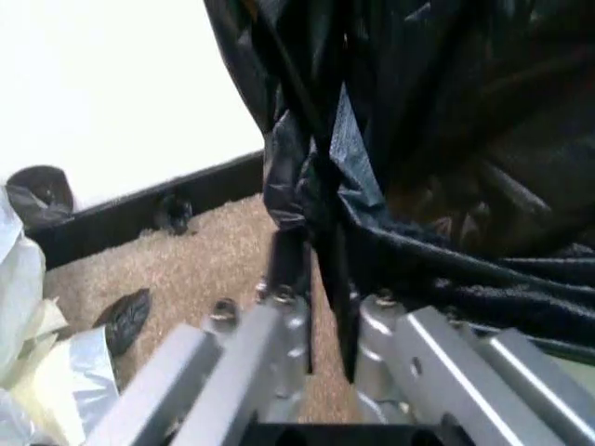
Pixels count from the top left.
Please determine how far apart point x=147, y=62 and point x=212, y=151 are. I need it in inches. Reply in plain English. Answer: About 4.5 inches, straight-line.
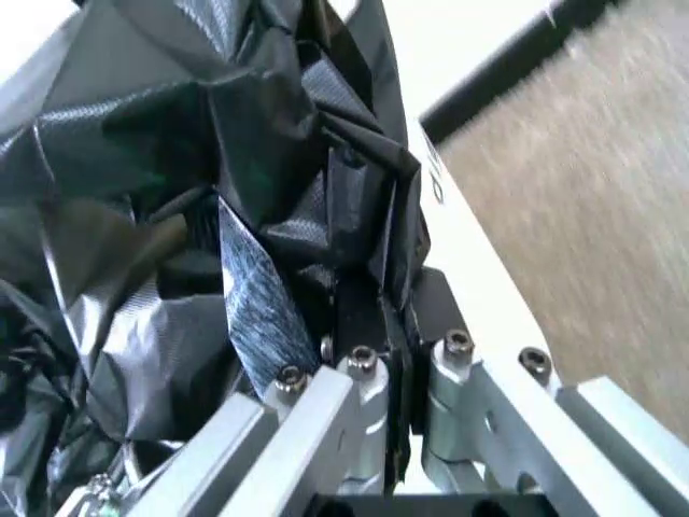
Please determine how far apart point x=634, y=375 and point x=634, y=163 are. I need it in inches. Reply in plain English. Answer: About 6.2 inches, straight-line.
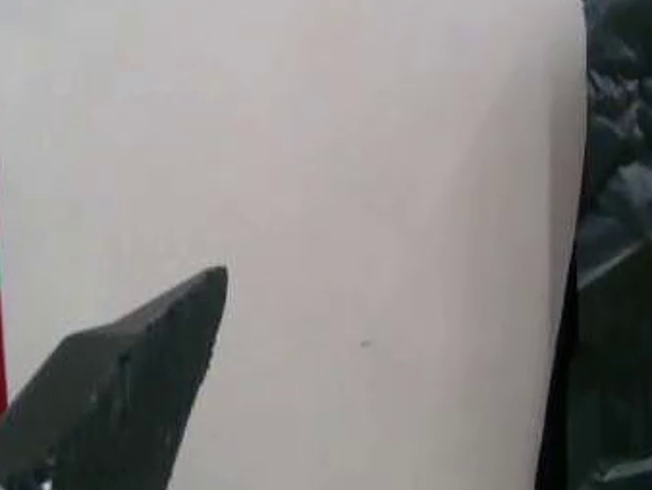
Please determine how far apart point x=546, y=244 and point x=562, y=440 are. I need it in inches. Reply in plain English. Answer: About 4.5 inches, straight-line.
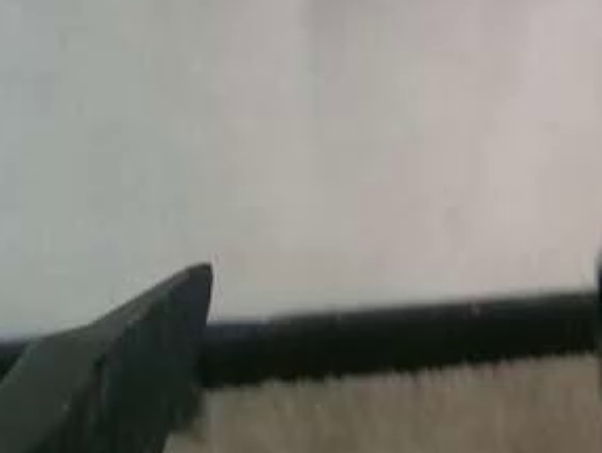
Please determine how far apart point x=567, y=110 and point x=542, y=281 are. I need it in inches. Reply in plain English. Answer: About 4.7 inches, straight-line.
